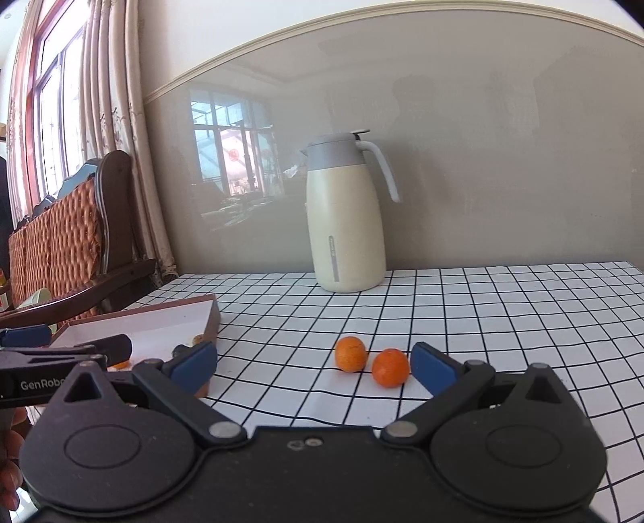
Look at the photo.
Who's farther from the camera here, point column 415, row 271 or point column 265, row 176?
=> point column 265, row 176
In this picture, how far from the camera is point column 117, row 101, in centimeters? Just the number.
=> 64.2
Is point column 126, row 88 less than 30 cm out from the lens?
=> No
